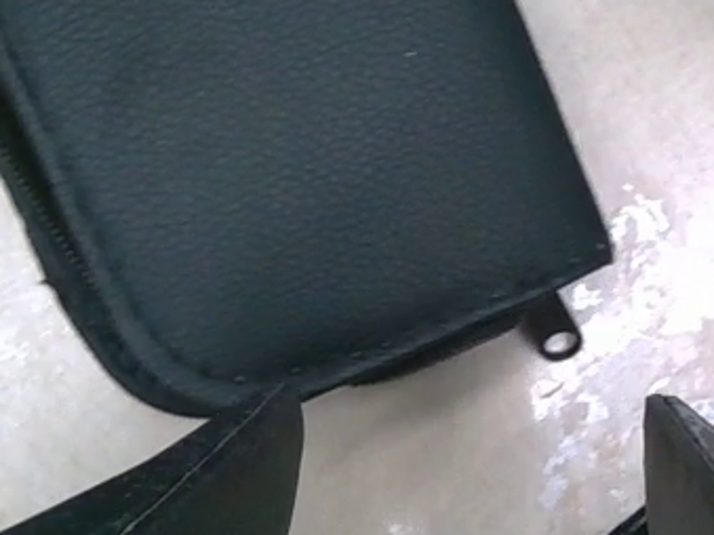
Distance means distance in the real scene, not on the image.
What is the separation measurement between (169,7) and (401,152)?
46 millimetres

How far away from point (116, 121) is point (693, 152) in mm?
118

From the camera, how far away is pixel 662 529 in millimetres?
120

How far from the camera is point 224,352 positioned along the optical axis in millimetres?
164

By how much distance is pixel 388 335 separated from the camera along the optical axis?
0.166 m

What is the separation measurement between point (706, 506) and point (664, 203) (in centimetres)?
11.1

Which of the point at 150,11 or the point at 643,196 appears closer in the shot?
the point at 150,11

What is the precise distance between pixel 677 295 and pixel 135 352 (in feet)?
0.371

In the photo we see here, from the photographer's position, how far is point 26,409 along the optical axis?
19.5 cm

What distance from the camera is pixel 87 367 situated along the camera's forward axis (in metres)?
0.195

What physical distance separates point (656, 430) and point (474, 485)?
7.7 cm

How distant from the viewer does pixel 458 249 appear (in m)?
0.166

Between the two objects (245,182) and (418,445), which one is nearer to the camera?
(245,182)

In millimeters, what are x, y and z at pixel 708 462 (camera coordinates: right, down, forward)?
(42, 23, 103)

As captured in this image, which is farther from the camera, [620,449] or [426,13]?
[620,449]

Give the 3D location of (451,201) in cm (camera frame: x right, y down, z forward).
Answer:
(1.8, -1.2, 16.6)

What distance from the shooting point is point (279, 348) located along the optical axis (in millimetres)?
165

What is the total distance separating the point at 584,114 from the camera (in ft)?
0.629

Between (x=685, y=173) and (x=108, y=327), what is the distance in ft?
0.401

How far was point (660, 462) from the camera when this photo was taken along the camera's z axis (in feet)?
0.404

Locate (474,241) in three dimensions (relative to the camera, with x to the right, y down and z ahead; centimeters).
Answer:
(2.2, -0.5, 16.6)
